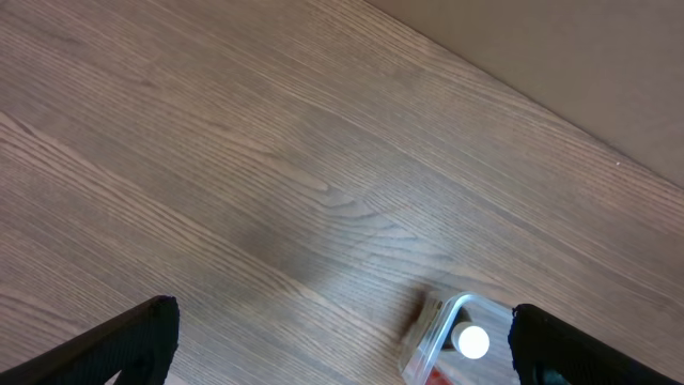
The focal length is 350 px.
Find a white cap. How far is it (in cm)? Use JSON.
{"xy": [468, 336], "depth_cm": 32.4}
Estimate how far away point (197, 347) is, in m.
0.400
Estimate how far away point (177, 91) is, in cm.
43.9
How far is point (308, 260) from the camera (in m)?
0.428
